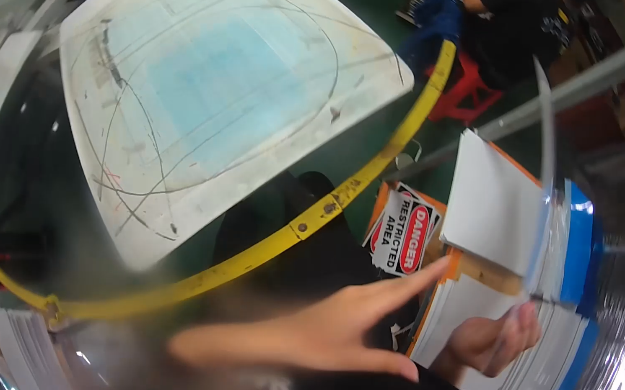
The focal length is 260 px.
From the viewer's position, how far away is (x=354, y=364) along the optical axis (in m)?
0.15

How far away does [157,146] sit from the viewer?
34.3 cm

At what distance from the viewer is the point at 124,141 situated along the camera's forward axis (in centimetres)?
33.8

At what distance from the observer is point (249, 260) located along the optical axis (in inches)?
19.21

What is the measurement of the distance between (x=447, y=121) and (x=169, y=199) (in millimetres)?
1455

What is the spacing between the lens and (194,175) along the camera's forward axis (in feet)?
1.14

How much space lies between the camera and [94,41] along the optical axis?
0.35 m

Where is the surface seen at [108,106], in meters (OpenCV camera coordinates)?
(-0.366, -0.168, 0.338)

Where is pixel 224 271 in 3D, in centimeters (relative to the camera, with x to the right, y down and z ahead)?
(-17.6, 15.3, 47.6)

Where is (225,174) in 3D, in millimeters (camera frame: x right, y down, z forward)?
(-123, -30, 350)

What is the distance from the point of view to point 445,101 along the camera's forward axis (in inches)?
46.54

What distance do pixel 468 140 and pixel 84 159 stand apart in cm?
77.6

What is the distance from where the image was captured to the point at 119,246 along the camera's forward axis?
313 mm

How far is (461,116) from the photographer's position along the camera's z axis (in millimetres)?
1255
